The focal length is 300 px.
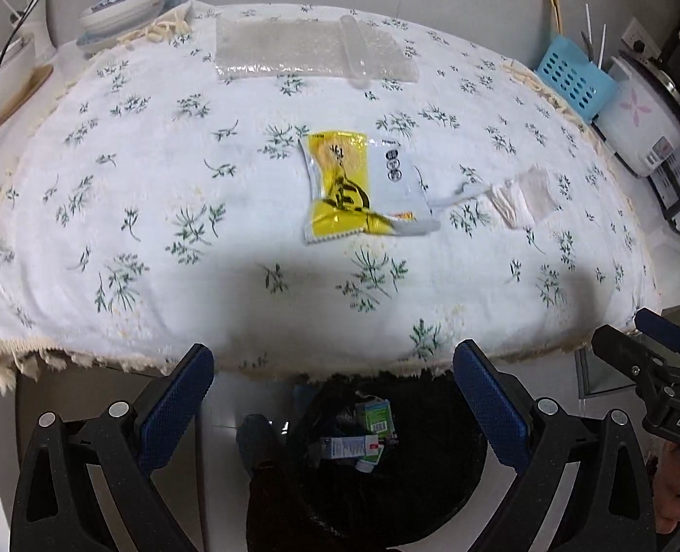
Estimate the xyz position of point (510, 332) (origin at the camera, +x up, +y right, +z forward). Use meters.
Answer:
(-0.040, 0.119, 0.181)

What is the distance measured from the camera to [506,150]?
0.264m

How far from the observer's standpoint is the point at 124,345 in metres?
0.147

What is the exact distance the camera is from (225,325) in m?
0.154

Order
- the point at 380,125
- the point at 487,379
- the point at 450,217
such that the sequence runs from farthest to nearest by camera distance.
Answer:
the point at 380,125 → the point at 450,217 → the point at 487,379

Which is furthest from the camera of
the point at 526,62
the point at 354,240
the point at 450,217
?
the point at 526,62

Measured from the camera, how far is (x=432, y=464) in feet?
1.380

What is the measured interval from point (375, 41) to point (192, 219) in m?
0.350

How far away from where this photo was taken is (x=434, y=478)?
39.1 centimetres

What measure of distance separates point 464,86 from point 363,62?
138mm

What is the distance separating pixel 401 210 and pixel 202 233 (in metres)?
0.128

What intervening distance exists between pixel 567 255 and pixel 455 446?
33.7cm

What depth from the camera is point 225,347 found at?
0.153 meters

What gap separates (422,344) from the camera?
0.170 metres

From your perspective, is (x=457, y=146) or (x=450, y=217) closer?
(x=450, y=217)

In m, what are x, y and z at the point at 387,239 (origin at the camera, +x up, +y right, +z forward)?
(0.024, 0.031, 0.191)

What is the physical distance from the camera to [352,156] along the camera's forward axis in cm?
20.4

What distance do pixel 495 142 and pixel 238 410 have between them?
95.9cm

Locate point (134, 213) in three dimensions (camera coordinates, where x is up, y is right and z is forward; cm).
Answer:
(4.2, -14.0, 16.6)

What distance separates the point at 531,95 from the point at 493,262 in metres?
0.400

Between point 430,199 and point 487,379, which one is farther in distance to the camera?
point 430,199

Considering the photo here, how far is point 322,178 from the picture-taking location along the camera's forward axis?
0.620 feet

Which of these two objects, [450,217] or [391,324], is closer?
[391,324]
